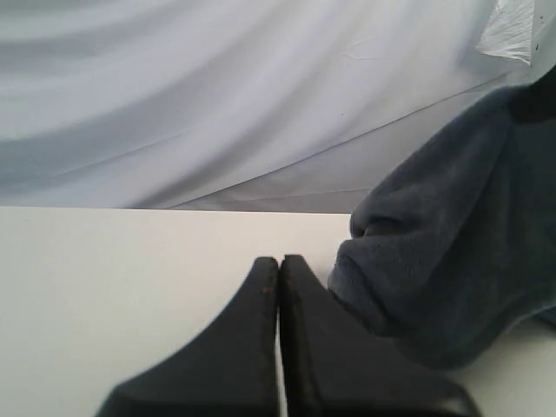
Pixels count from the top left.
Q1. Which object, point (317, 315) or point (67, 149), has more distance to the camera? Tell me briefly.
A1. Point (67, 149) sits farther back.

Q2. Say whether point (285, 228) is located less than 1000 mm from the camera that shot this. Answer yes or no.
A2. Yes.

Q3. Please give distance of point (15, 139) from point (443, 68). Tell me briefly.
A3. The distance is about 672 mm.

